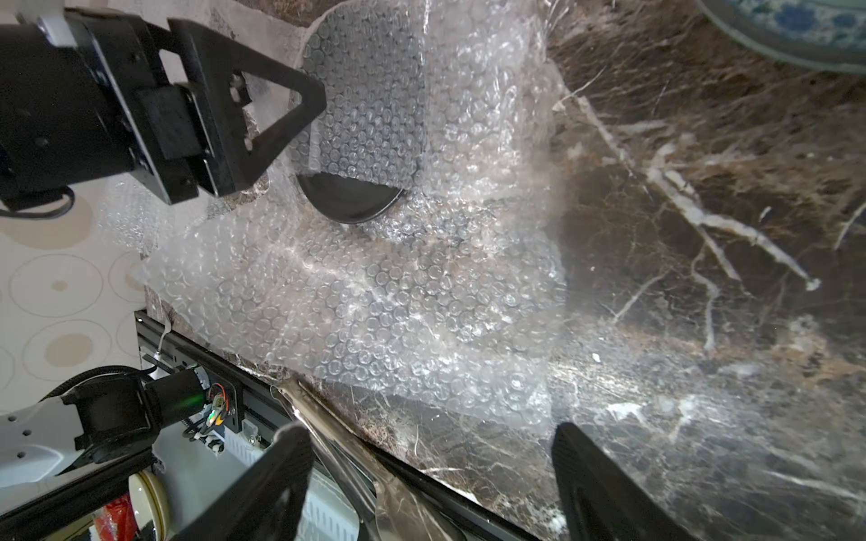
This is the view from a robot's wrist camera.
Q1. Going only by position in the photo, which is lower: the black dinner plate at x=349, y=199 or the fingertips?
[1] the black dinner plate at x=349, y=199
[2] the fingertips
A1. 2

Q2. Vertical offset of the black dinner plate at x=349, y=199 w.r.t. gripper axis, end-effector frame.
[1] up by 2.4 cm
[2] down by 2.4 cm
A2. 1

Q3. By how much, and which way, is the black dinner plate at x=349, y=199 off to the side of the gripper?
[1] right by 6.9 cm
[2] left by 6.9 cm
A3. 2

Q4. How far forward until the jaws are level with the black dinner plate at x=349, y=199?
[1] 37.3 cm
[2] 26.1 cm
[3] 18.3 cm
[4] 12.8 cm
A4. 3

